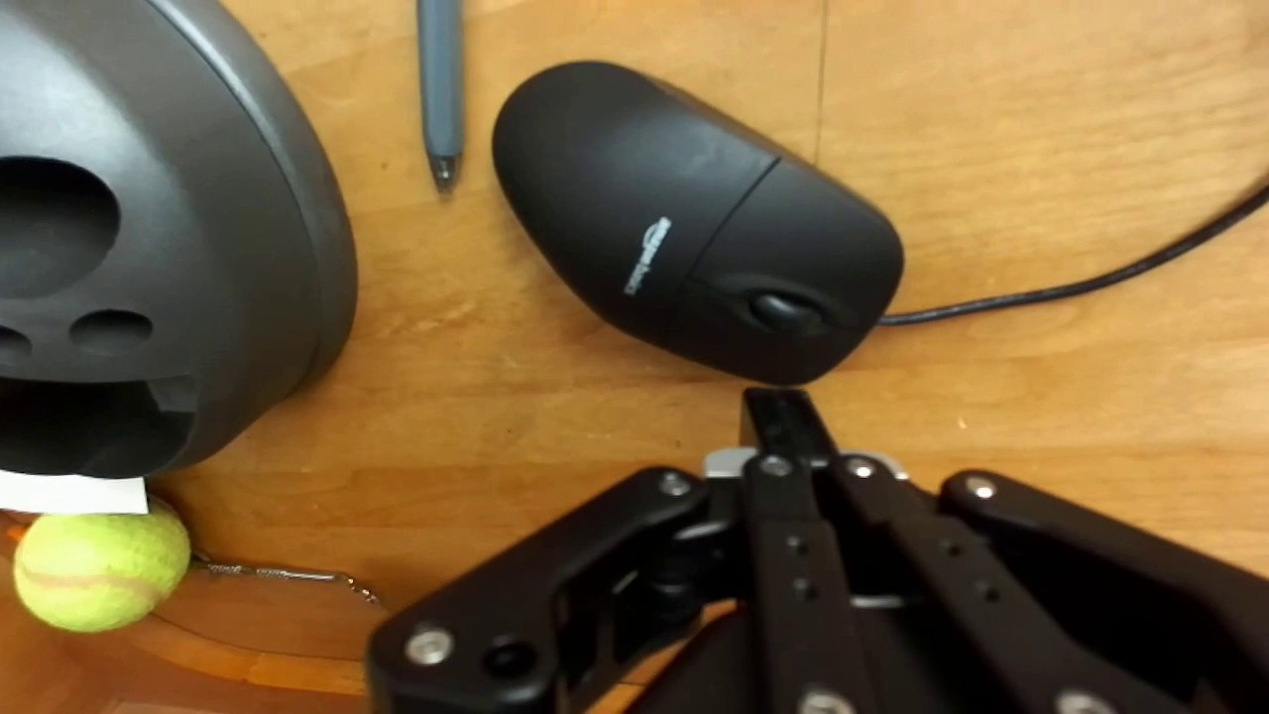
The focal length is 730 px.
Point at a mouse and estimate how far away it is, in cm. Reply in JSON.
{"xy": [683, 218], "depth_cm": 16.2}
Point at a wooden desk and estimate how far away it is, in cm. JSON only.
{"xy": [1050, 417], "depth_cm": 19.7}
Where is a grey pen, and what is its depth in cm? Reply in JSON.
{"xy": [440, 79], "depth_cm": 18.1}
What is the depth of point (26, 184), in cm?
16.8
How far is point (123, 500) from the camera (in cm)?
30.7
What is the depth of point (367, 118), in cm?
20.3
